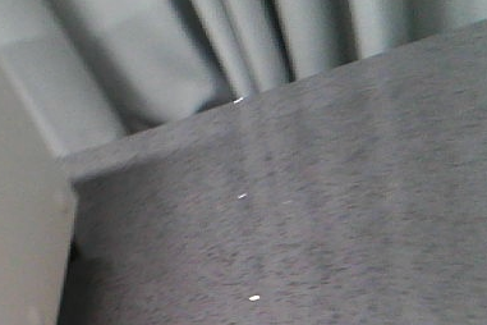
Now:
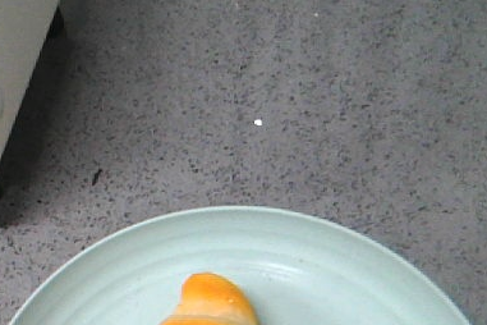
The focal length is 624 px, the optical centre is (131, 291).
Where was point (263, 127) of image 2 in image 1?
[259, 301]
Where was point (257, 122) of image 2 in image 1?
[254, 298]
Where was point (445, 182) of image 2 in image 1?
[428, 321]
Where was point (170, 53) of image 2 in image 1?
[172, 253]
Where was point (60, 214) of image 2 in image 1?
out of view
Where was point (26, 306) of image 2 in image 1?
out of view
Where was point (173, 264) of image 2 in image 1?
out of view
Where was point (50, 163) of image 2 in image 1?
out of view
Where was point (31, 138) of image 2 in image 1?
out of view
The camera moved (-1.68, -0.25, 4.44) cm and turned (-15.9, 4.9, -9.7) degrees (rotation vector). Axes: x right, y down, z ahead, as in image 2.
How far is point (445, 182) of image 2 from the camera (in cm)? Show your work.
Match in image 1: (428, 321)
Lens distortion: small
With the camera's turn undone = (428, 321) rotated by (15.9, -4.9, 9.7) degrees = (374, 193)
Shift in x = 374 − 445 = -71 px
Pixels from centre = 374 − 131 = 243 px
Depth = (focal length × move right − pixels from centre × move ahead) / shift = (624 × (-1.68) − 243 × 4.44) / (-71) = (-1048.32 − 1078.92) / (-71) = -2127.24 / (-71) = 30.0 cm
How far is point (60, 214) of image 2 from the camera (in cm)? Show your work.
Match in image 1: out of view, so can't triangulate
Estimated depth ≈ 33.5 cm
